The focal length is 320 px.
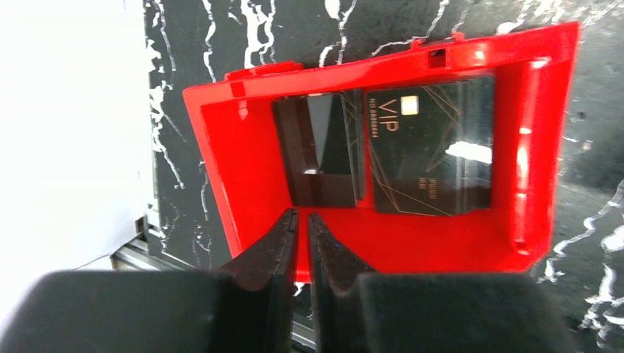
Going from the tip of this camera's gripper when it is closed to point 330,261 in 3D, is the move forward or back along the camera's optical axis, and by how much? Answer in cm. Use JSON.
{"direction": "back", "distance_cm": 6.3}

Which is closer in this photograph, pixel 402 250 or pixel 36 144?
pixel 402 250

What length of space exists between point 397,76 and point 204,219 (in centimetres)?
24.9

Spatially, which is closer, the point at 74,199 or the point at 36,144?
the point at 36,144

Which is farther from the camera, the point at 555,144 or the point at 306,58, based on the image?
the point at 306,58

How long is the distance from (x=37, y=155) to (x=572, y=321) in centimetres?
43.3

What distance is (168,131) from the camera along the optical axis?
0.933 feet

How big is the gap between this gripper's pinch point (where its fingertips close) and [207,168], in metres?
0.07

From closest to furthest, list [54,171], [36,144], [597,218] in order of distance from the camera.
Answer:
[597,218] < [36,144] < [54,171]

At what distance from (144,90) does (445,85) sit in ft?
0.79

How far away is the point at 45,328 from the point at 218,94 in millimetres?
139

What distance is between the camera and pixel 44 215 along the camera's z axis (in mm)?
287

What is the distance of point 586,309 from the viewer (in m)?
0.21

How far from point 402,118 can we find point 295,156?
83mm

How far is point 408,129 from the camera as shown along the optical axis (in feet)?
0.64

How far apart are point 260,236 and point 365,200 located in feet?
0.27

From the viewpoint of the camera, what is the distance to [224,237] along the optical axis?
315 mm

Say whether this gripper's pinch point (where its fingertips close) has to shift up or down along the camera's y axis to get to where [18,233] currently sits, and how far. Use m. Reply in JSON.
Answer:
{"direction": "down", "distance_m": 0.029}

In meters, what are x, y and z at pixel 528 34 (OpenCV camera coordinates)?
(0.083, -0.054, 0.117)

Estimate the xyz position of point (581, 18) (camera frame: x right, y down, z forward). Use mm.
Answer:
(136, -80, 155)

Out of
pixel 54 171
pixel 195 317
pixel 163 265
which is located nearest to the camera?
pixel 195 317

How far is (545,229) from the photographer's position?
6.51 inches

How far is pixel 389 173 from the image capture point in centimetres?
21.1

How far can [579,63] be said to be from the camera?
16.2 centimetres

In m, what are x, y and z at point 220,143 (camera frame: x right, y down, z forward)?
(-0.048, -0.020, 0.178)

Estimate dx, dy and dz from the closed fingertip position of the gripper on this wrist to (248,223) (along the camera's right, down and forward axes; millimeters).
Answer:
(-34, 10, 52)

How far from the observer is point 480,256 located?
17.1 centimetres
